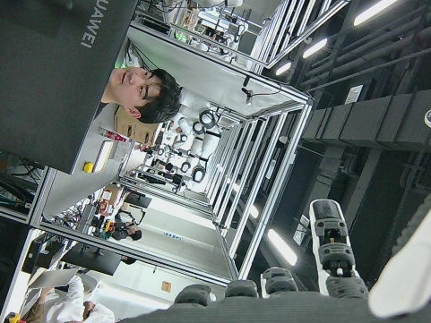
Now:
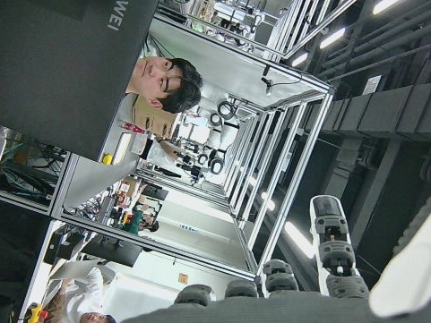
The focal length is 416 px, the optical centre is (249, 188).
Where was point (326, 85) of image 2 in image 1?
[305, 96]
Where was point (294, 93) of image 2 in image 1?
[275, 103]
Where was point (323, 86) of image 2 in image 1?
[302, 97]
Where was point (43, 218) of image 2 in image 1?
[22, 227]
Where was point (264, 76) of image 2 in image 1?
[244, 86]
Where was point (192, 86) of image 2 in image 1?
[171, 95]
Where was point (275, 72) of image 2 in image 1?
[255, 82]
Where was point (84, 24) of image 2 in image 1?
[58, 41]
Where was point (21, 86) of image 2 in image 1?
out of view
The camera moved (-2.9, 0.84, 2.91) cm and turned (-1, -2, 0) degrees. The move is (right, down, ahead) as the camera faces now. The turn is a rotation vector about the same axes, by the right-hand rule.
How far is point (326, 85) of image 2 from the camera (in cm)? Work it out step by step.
In image 1: (305, 96)
Lens distortion: small
With the camera's turn undone = (305, 96) rotated by (1, 2, 0) degrees = (320, 88)
Disparity in x = 320 - 326 = -6 px, too small to triangulate
Depth: about 225.9 cm
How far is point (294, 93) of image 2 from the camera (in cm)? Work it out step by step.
In image 1: (275, 103)
Lens distortion: small
With the camera's turn undone = (275, 103) rotated by (1, 2, 0) degrees = (290, 95)
Disparity in x = 290 - 294 = -4 px, too small to triangulate
Depth: about 288.7 cm
